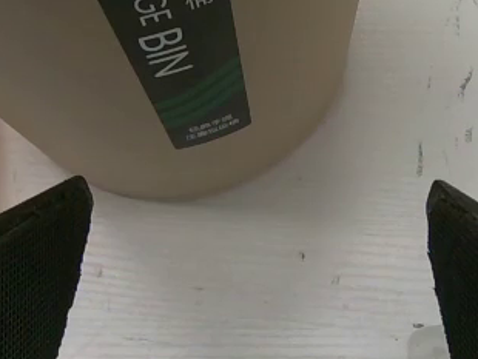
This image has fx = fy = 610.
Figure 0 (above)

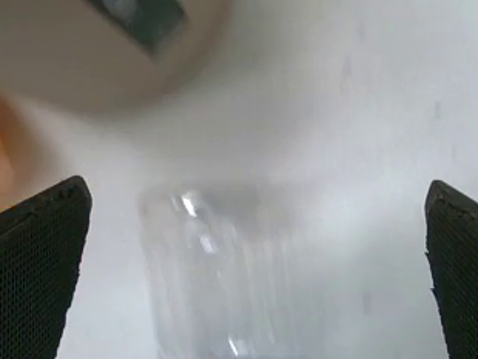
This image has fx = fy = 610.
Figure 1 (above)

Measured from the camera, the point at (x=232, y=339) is 12.7 inches away.
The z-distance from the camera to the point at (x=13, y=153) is 14.2 inches.
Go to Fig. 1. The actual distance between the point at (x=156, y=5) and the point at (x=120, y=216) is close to 4.9 inches.
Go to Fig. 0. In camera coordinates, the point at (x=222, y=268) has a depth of 9.7 inches.
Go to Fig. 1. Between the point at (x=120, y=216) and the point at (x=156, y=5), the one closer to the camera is the point at (x=156, y=5).
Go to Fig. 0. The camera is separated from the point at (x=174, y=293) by 9.7 inches.
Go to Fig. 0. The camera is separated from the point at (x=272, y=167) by 10.1 inches.
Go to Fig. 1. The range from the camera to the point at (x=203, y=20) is 12.7 inches.
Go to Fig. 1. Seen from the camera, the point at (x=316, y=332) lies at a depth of 12.4 inches.
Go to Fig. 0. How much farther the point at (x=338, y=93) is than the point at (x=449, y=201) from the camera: 5.7 inches.
